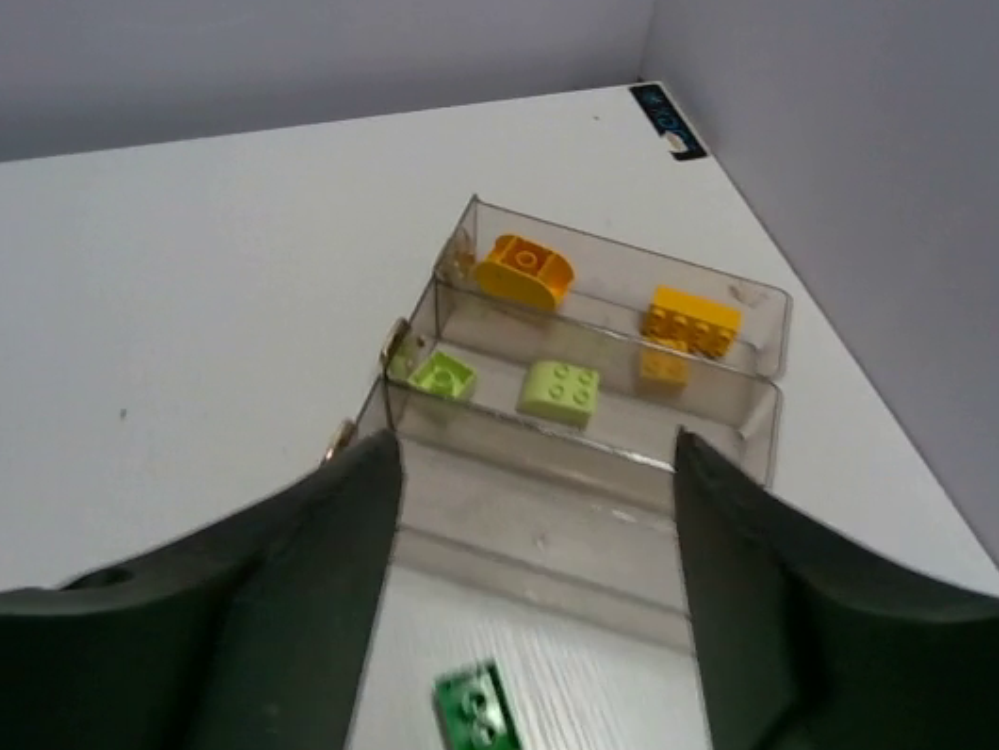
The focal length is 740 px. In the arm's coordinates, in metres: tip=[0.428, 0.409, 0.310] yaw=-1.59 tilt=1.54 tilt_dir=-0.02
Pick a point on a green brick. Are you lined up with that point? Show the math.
Green brick: pixel (468, 696)
Spot straight below the gripper: (471, 729)
Error right in the picture ≈ -0.002 m
Error up in the picture ≈ 0.015 m
Picture right, in the arm's axes = (cos(yaw), sin(yaw)) = (cos(-1.59), sin(-1.59)) = (-0.019, -1.000)
Picture up, in the arm's axes = (-sin(yaw), cos(yaw)) = (1.000, -0.019)
Move = error right * picture right + error up * picture up = -0.002 * (-0.019, -1.000) + 0.015 * (1.000, -0.019) = (0.015, 0.002) m
Goal = tip + move = (0.428, 0.409) + (0.015, 0.002) = (0.443, 0.411) m
Distance to move = sqrt(0.015^2 + 0.002^2) = 0.015 m
Lined up (within 0.02 m)? 0.015 < 0.02, so yes
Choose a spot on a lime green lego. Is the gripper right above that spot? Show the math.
Lime green lego: pixel (560, 392)
Spot straight below the gripper: (471, 729)
Error right in the picture ≈ 0.040 m
Error up in the picture ≈ 0.201 m
Picture right, in the arm's axes = (cos(yaw), sin(yaw)) = (cos(-1.59), sin(-1.59)) = (-0.019, -1.000)
Picture up, in the arm's axes = (-sin(yaw), cos(yaw)) = (1.000, -0.019)
Move = error right * picture right + error up * picture up = 0.040 * (-0.019, -1.000) + 0.201 * (1.000, -0.019) = (0.200, -0.044) m
Goal = tip + move = (0.428, 0.409) + (0.200, -0.044) = (0.628, 0.365) m
Distance to move = sqrt(0.200^2 + (-0.044)^2) = 0.205 m
Lined up (within 0.02 m)? 0.205 >= 0.02, so no
